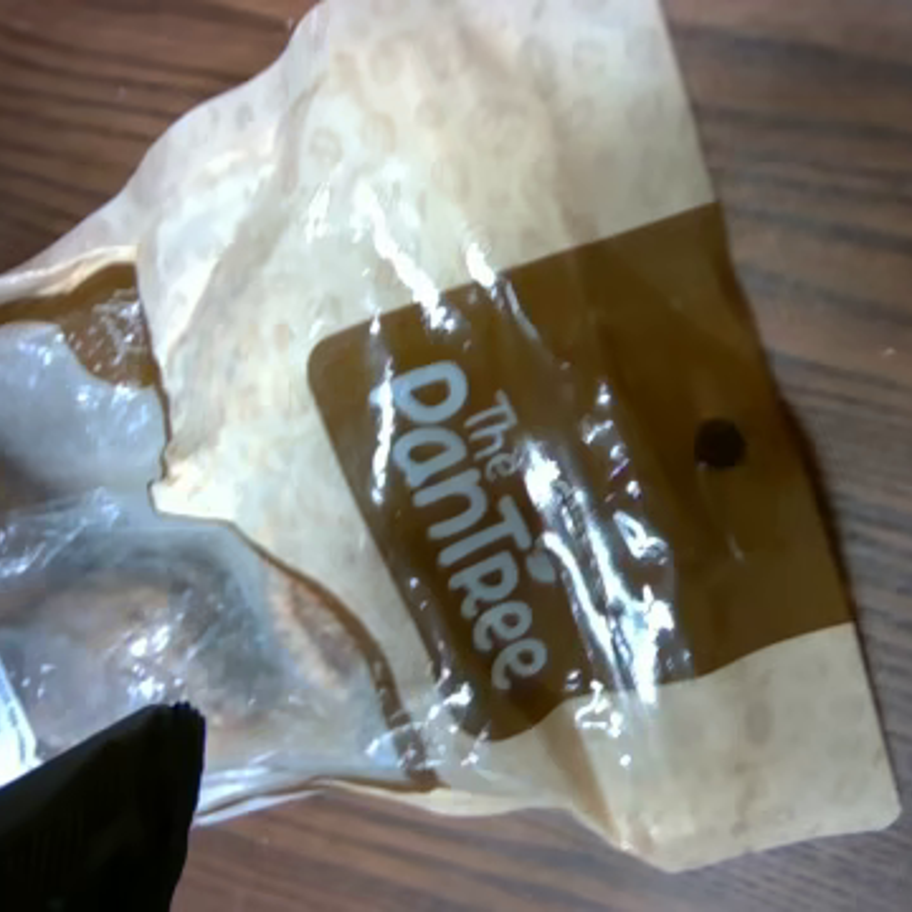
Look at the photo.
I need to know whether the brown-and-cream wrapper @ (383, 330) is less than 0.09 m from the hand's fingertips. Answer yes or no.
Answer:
yes
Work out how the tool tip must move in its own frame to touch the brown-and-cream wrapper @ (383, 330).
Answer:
left by 0.028 m, then up by 0.036 m, then forward by 0.050 m
